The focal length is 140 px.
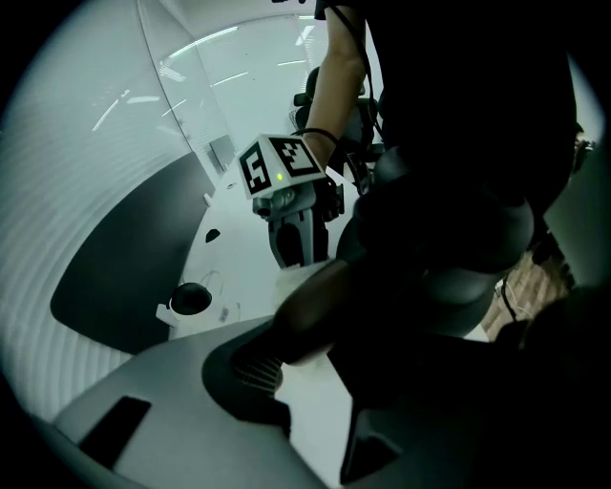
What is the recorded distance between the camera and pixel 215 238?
419 millimetres

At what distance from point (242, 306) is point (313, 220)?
219 millimetres

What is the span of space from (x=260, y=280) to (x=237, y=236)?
0.184 m

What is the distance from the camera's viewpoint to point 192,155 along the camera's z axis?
525mm

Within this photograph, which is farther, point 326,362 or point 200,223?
point 200,223

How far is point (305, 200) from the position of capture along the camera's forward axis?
6.38 inches

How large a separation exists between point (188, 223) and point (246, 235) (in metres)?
0.256

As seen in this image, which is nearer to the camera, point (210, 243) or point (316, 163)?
point (316, 163)

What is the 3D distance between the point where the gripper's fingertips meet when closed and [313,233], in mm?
87

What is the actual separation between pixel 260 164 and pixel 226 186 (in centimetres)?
74.2

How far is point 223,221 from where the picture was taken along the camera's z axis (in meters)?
0.478

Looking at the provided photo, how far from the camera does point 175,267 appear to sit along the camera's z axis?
1.035 ft

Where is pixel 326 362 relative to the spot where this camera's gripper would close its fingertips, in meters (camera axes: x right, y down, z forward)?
(0.022, 0.120, 0.066)

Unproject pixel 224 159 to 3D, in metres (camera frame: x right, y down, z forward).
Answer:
(-0.653, -0.698, 0.980)

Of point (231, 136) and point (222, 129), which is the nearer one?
point (222, 129)

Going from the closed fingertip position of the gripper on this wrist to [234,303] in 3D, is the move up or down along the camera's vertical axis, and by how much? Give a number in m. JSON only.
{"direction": "down", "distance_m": 0.064}

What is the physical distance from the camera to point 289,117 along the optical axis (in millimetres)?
1466

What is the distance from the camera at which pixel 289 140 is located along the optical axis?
145 mm

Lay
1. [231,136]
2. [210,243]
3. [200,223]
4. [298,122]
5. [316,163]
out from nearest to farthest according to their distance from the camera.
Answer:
[316,163] < [210,243] < [200,223] < [298,122] < [231,136]

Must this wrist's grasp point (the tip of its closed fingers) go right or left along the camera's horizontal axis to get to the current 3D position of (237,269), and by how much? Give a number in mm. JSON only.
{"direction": "left", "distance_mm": 168}

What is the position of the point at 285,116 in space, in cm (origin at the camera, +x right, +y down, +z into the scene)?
(-24.3, -160.9, 143.6)

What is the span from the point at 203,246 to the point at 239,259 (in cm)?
17.3

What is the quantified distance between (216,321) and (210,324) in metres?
0.010

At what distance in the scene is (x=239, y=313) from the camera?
0.803 feet

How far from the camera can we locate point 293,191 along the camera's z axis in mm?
164

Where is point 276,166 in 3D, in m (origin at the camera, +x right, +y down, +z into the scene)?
(-0.028, -0.076, 0.128)

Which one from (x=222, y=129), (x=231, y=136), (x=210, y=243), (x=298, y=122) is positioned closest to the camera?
(x=210, y=243)
